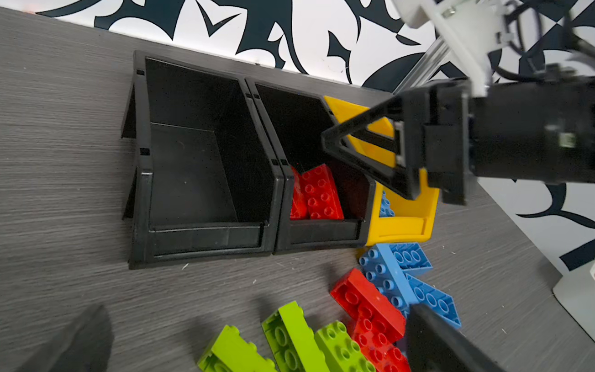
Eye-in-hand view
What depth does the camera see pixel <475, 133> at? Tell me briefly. Looks like 203 mm.
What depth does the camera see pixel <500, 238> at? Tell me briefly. Looks like 626 mm.
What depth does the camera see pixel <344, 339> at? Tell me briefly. Looks like 277 mm.
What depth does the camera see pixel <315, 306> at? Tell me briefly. Looks like 313 mm.
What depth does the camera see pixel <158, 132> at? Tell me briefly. Looks like 332 mm.
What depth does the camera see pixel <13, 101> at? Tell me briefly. Looks like 257 mm.
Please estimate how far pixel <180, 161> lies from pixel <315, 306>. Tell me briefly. Looks like 197 mm.
